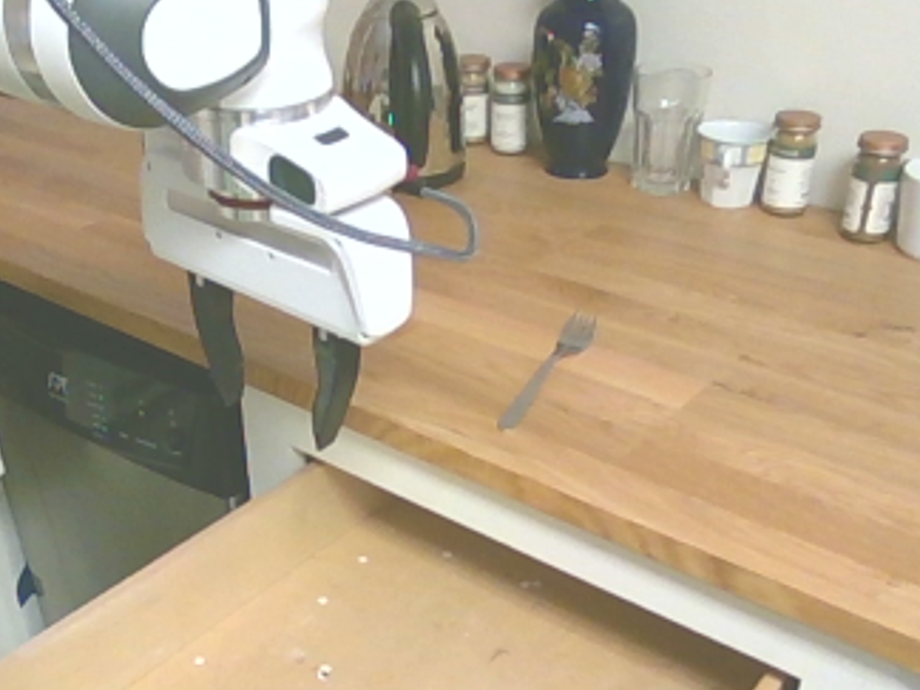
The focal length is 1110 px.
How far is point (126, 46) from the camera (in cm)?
47.9
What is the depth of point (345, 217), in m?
0.581
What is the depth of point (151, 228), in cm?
70.4
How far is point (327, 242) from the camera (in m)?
0.606
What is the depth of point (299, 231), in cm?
61.7
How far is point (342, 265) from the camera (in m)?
0.602
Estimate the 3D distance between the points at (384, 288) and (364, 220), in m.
0.039
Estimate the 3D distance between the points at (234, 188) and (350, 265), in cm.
7.7
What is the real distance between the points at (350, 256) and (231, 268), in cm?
11.1
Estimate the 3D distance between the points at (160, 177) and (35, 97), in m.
0.146
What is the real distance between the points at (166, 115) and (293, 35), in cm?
9.5
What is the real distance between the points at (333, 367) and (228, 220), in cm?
10.6
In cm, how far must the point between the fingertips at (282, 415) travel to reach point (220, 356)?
5.7
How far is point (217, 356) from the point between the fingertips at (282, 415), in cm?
5.8
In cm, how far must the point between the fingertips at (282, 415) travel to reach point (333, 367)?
8.6
